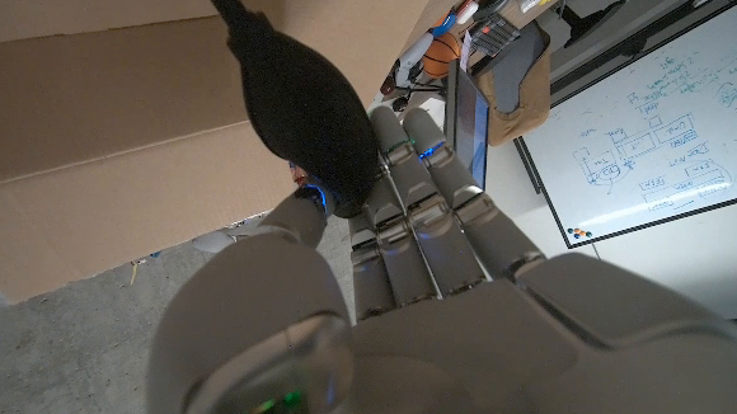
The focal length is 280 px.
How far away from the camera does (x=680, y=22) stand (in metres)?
1.447

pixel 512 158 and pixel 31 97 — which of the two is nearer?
pixel 31 97

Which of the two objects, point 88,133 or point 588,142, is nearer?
point 88,133

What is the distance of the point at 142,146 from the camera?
283 mm

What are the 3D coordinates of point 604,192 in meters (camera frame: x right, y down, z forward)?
(1.331, -0.069, 1.678)

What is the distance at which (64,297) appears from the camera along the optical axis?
0.679 meters

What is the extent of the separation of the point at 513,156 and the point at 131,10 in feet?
7.272

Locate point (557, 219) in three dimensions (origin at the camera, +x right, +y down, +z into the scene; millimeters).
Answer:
(1172, 76, 1820)

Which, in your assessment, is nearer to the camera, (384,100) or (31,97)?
(31,97)

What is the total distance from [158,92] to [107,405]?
2.619 feet

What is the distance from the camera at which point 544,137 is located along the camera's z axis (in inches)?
71.32

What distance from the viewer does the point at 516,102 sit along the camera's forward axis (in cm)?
160.4

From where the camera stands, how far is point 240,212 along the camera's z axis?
1.132 feet

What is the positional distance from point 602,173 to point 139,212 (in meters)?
2.090

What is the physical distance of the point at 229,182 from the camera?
0.331 metres

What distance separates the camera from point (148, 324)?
0.762 m

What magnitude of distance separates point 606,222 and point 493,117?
880mm
